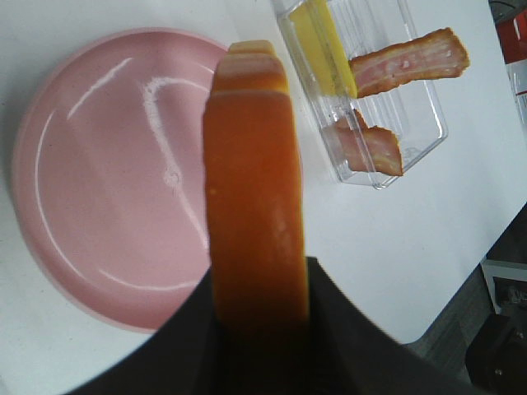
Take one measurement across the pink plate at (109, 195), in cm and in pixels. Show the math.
True size ≈ 17.9 cm
Edges: (103, 316), (124, 32)
Size in pixels = √((124 - 103)² + (316 - 32)²) = 285 px
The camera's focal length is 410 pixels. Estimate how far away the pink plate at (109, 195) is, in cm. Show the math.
Distance = focal length · true size / size in pixels = 410 · 17.9 / 285 = 25.8 cm
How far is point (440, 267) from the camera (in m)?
0.514
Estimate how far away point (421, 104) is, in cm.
45.8
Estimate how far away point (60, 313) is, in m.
0.259
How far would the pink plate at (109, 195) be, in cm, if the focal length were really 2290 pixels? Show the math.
Distance = focal length · true size / size in pixels = 2290 · 17.9 / 285 = 143.8 cm
